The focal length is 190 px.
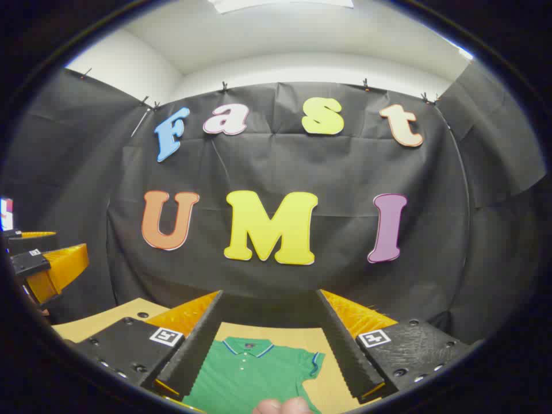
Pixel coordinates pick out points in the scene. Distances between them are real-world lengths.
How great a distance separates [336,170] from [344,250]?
0.36m

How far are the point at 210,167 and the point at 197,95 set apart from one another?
2.307 feet

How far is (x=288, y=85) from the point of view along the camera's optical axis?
84.0cm

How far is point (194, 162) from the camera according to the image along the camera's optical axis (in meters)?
0.79

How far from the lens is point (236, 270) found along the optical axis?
65.7 centimetres

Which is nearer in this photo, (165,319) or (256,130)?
(165,319)

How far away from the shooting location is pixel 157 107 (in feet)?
3.11

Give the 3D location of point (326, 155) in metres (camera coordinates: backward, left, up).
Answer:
(-0.732, -0.215, 0.246)

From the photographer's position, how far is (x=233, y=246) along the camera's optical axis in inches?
26.58

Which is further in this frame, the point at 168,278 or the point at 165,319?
the point at 168,278

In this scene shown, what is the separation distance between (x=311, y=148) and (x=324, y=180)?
175 mm

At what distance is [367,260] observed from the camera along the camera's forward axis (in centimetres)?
63.9

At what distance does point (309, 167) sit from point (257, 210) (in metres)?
0.29

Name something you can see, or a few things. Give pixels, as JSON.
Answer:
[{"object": "green polo shirt", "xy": [254, 374]}, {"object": "wooden table", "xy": [329, 388]}]

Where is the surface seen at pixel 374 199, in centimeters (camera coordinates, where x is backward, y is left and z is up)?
(-66.0, -38.8, 3.4)

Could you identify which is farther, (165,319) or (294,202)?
(294,202)

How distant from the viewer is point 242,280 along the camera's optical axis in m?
0.65

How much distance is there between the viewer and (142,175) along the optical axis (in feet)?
2.58
